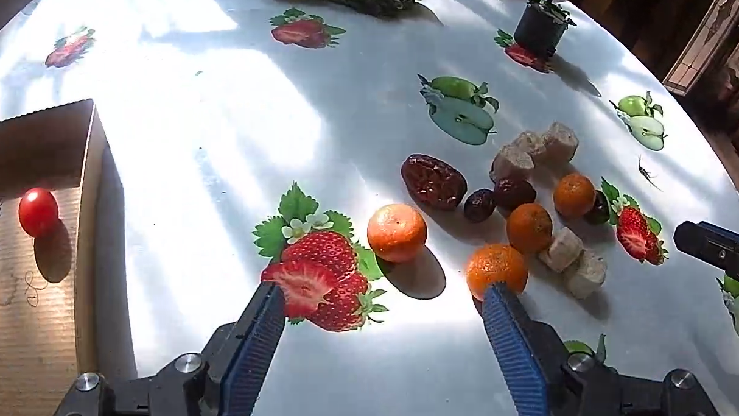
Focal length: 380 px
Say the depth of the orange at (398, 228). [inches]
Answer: 7.8in.
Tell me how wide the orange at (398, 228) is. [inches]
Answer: 1.3in.
